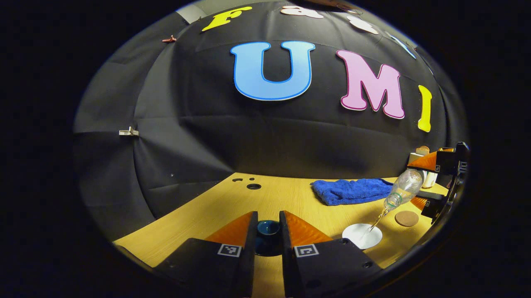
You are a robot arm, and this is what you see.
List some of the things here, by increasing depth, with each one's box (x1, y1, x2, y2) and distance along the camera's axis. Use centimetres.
blue towel: [311, 179, 393, 206]; 34.5 cm
blue letter U: [231, 41, 315, 101]; 40.8 cm

